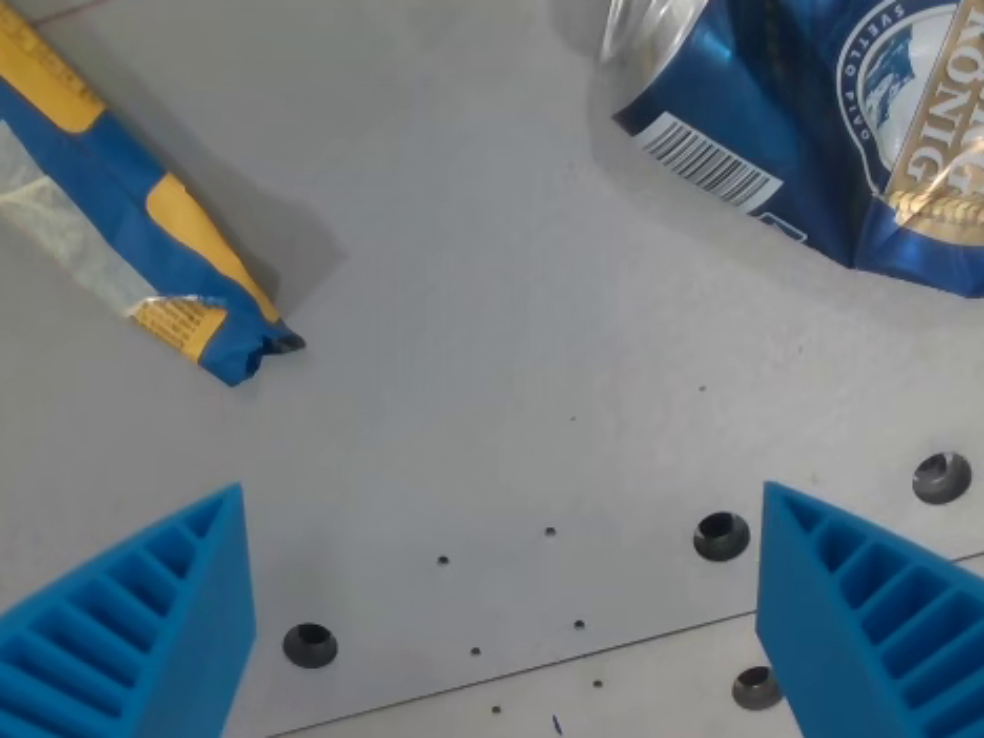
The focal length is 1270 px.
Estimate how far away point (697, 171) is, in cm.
31.6
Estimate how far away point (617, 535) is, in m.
0.409
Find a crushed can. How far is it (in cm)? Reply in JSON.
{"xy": [934, 127], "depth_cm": 32.6}
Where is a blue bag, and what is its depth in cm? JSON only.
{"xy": [95, 179], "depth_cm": 33.5}
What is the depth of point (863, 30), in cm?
31.8
